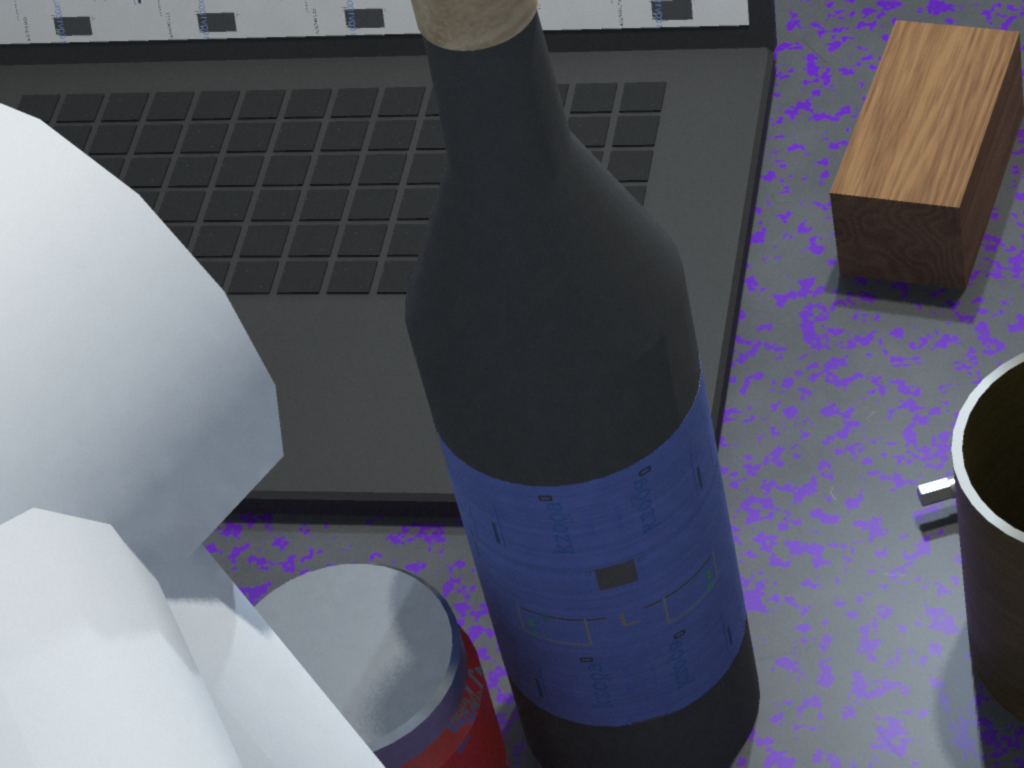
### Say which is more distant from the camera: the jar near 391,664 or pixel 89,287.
I'd go with the jar near 391,664.

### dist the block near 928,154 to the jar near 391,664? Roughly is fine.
That's roughly 30 cm.

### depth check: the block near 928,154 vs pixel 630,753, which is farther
It would be the block near 928,154.

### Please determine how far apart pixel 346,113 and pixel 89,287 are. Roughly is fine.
About 58 cm, straight-line.

